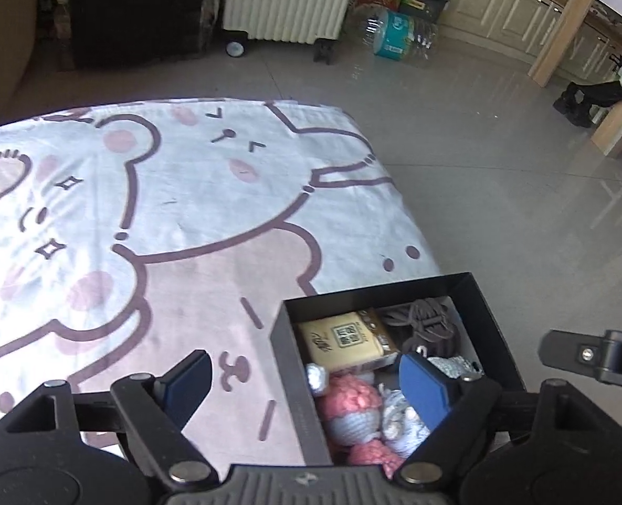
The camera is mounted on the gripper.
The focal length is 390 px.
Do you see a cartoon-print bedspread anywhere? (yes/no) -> Yes
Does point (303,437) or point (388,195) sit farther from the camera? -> Point (388,195)
